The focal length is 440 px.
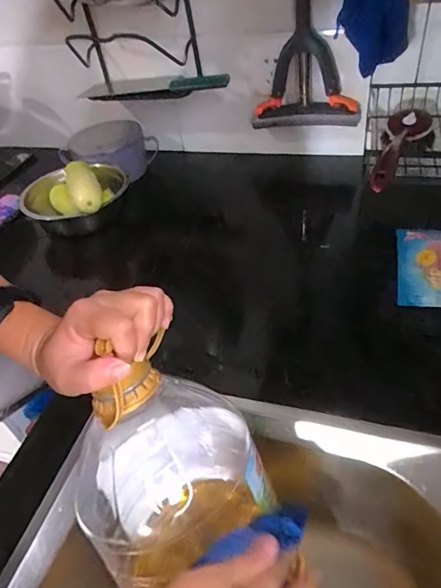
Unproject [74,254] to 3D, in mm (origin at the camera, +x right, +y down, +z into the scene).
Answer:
(-250, -69, 751)

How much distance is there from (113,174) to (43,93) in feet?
1.106

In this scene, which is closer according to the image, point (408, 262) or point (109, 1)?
point (408, 262)

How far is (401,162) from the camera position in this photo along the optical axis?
61.2 centimetres

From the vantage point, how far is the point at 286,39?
702mm

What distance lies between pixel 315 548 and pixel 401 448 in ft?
0.675

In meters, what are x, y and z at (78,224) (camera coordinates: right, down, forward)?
(-0.238, -0.119, 0.731)

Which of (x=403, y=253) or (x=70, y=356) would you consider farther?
(x=403, y=253)

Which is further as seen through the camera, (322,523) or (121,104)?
(121,104)

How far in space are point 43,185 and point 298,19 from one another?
0.523m

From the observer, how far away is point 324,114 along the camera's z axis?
76.0 centimetres

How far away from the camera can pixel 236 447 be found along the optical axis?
0.470 m

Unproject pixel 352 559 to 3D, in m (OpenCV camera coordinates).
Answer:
(0.149, 0.295, 0.520)

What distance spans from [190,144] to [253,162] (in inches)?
5.69

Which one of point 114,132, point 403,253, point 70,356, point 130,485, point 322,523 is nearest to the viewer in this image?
point 70,356

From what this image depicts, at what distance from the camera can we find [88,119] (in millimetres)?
956

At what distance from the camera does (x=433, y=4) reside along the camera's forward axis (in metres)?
0.644

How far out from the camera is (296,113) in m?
0.779

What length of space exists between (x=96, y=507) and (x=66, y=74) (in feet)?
2.730

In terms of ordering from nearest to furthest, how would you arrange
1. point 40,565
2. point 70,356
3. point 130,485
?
point 70,356 < point 40,565 < point 130,485

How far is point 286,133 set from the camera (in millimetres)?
828

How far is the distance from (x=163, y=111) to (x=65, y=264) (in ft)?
1.262

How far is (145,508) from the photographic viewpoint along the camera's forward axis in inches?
19.44
